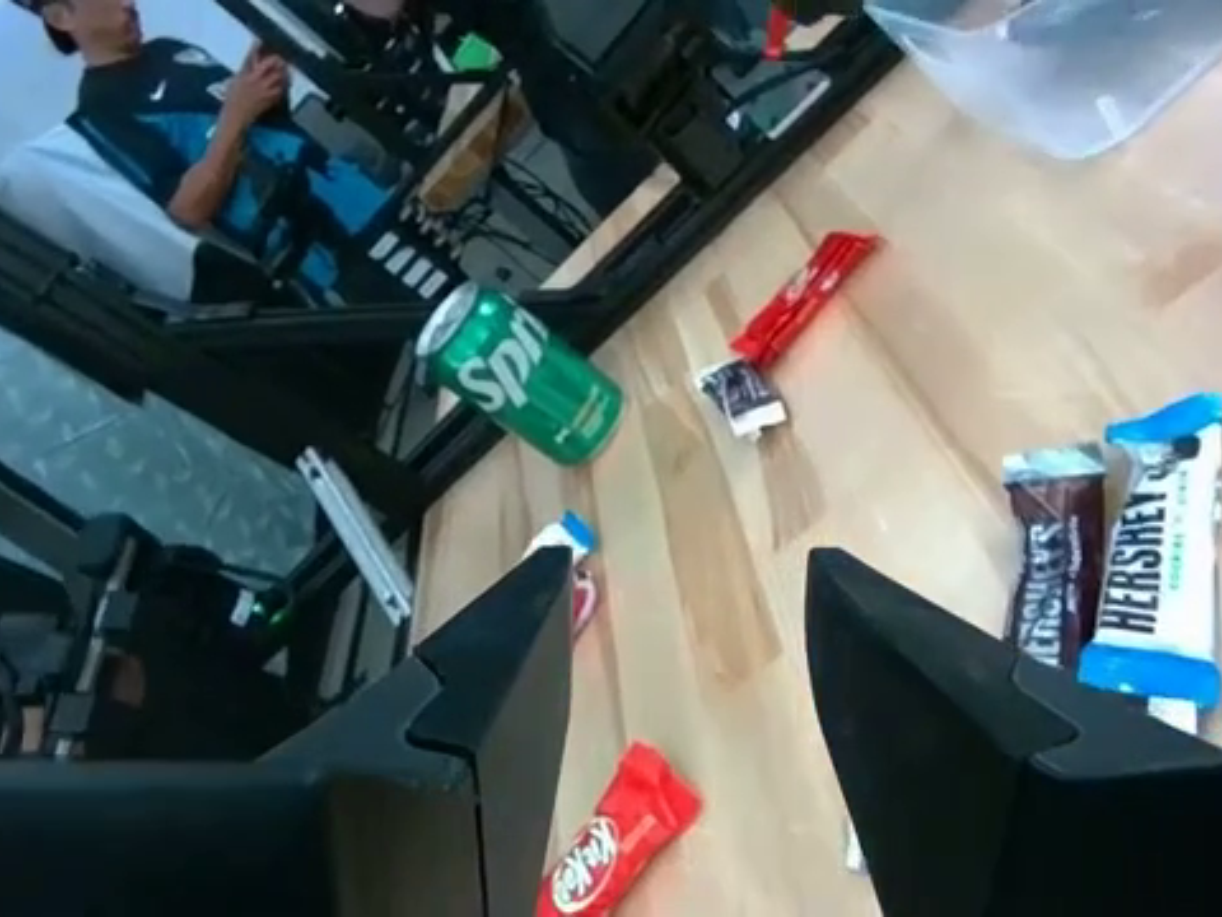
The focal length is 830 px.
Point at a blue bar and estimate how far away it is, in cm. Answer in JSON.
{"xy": [1157, 551], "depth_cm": 22.9}
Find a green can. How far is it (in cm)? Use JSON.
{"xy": [520, 370], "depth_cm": 47.9}
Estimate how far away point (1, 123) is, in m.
3.00
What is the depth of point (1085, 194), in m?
0.34
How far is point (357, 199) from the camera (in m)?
1.84
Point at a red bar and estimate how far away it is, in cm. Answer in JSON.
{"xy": [803, 291], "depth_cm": 43.3}
